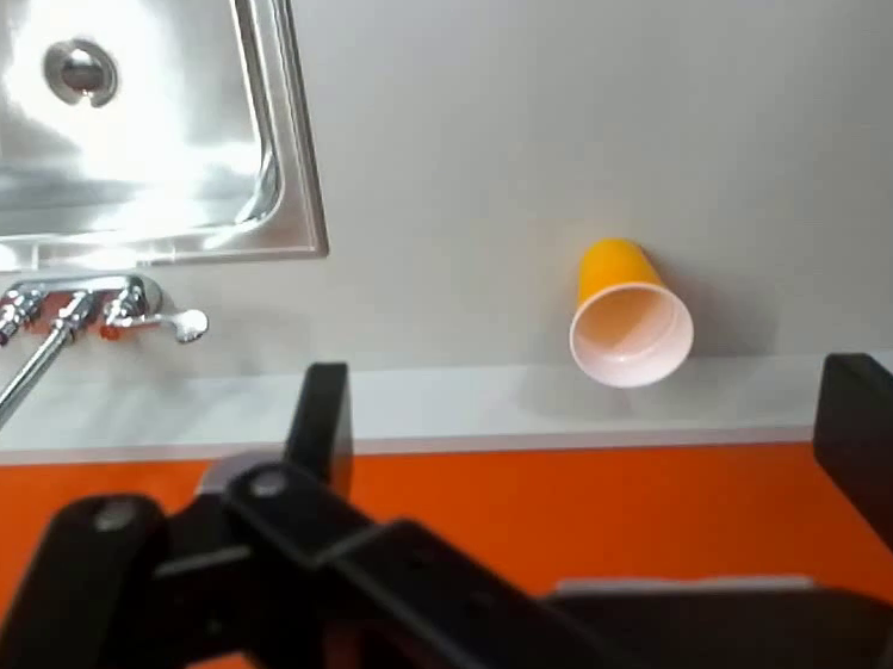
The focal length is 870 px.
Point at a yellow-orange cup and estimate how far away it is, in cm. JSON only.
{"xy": [632, 323], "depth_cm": 70.9}
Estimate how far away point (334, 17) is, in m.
0.683
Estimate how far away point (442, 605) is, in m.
0.086
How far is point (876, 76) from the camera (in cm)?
67.3
